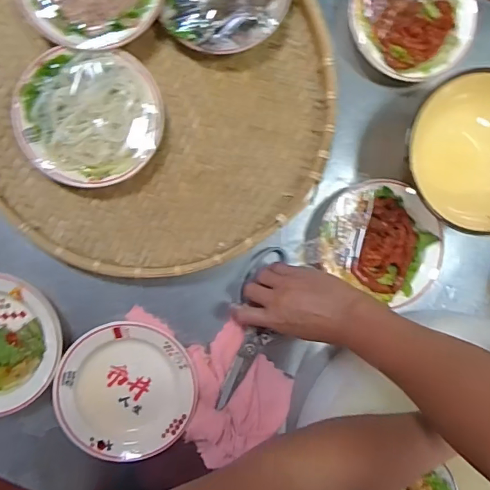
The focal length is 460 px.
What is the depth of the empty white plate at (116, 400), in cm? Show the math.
Edge pixels: (52, 393), (197, 393)
Physical size: about 16.0 cm
Size in pixels = 197 - 52 = 145 px
Depth = focal length * physical size / size in pixels = 460 * 16.0 / 145 = 50.8 cm
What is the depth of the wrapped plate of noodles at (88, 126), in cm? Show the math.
Edge pixels: (10, 117), (165, 117)
Physical size: about 17.2 cm
Size in pixels = 165 - 10 = 155 px
Depth = focal length * physical size / size in pixels = 460 * 17.2 / 155 = 51.0 cm
